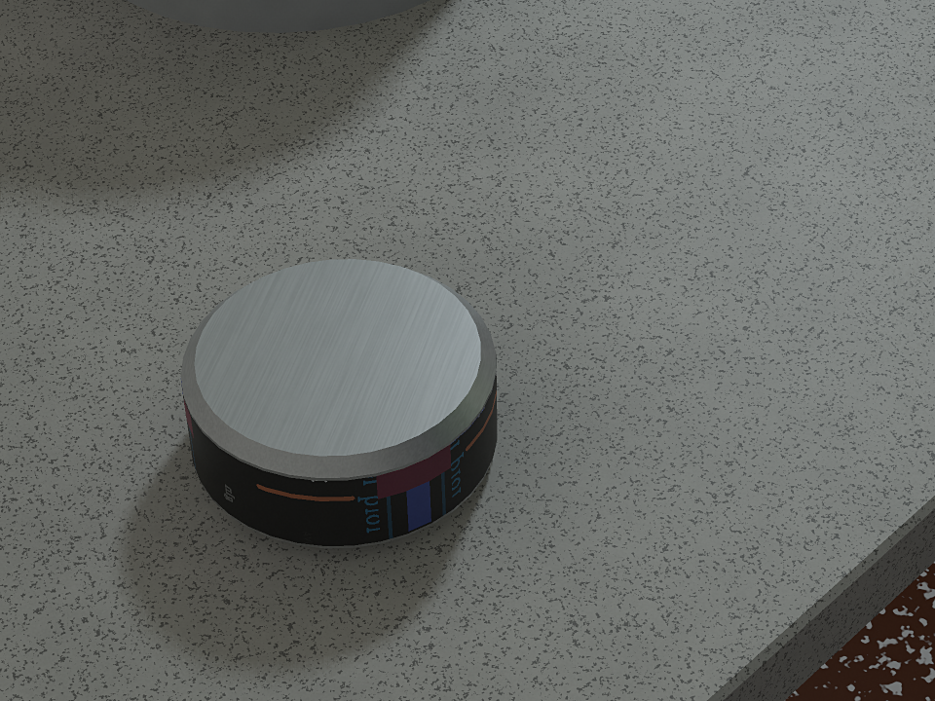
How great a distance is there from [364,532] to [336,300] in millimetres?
68

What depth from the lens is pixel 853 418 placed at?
2.073 ft

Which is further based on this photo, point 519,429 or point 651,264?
point 651,264

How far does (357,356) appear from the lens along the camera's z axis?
1.979 feet

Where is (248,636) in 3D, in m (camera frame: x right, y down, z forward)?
(-0.056, 0.073, 0.579)

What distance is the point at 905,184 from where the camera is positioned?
707 millimetres

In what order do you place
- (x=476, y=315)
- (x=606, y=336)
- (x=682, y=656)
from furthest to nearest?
(x=606, y=336) > (x=476, y=315) > (x=682, y=656)

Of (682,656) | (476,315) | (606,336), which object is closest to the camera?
(682,656)

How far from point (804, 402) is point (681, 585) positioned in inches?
3.07

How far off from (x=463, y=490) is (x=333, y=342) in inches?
2.09

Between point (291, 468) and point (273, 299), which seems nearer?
point (291, 468)

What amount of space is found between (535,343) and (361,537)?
0.095 m

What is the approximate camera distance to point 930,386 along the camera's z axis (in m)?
0.641

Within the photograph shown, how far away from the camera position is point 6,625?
583 millimetres

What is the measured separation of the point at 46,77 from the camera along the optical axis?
0.757m

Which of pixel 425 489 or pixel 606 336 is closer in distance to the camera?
pixel 425 489

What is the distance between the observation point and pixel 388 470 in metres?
0.578

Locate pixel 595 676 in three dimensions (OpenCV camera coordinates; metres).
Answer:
(0.032, 0.082, 0.567)

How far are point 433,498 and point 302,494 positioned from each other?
3.6 centimetres

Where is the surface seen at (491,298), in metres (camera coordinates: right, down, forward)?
(0.007, -0.016, 0.671)

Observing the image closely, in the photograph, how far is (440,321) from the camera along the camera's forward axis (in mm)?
613

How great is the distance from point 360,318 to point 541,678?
113 millimetres

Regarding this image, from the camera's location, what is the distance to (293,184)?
0.712 meters
